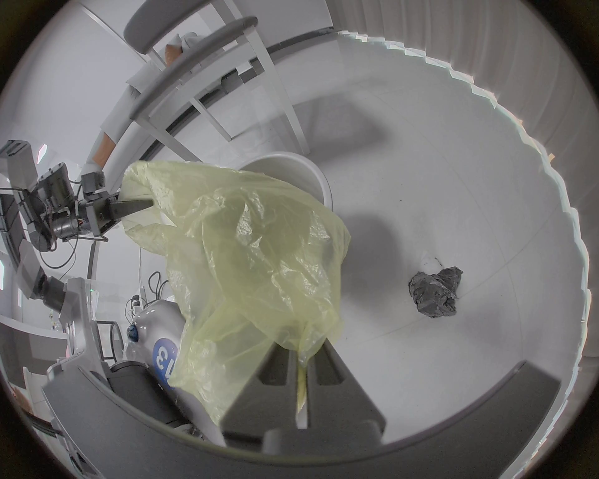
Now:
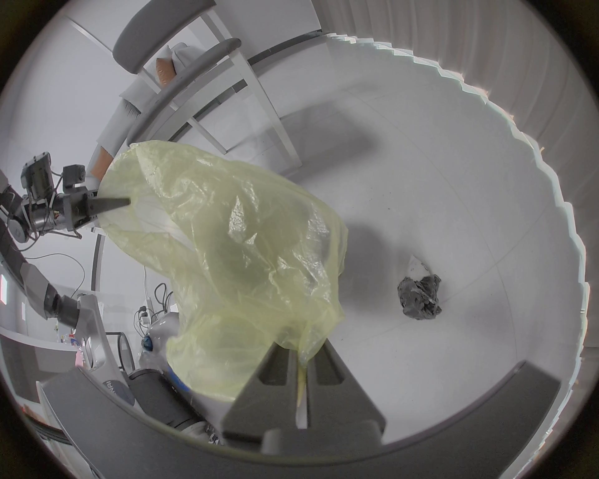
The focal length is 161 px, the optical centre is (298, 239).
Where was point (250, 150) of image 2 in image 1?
[255, 138]
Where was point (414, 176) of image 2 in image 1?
[426, 169]
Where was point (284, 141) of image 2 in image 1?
[294, 125]
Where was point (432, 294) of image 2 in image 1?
[454, 287]
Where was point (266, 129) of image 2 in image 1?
[271, 119]
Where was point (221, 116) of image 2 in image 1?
[228, 105]
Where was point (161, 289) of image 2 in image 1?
[155, 278]
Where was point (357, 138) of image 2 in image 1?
[368, 129]
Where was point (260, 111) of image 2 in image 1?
[267, 101]
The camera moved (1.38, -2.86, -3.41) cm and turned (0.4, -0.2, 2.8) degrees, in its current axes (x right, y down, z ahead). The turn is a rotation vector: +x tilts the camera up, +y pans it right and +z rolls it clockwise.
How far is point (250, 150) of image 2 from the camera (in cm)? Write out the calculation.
Match in image 1: (255, 138)
Lens distortion: too large to triangulate
Depth ~ 70.3 cm
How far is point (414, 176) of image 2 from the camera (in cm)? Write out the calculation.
Match in image 1: (426, 169)
Lens distortion: too large to triangulate
Depth ~ 41.2 cm
